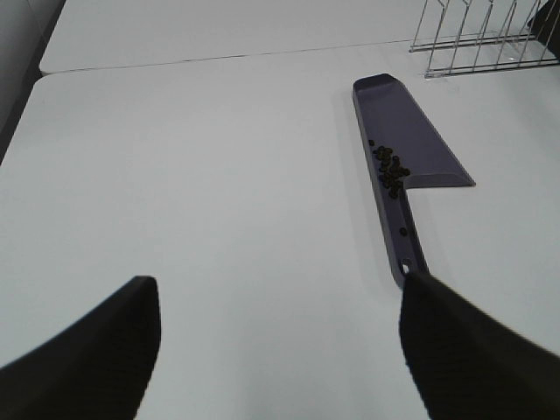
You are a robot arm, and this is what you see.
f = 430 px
Report fingertip-to-dustpan at (412,149) range.
about 16.4 inches
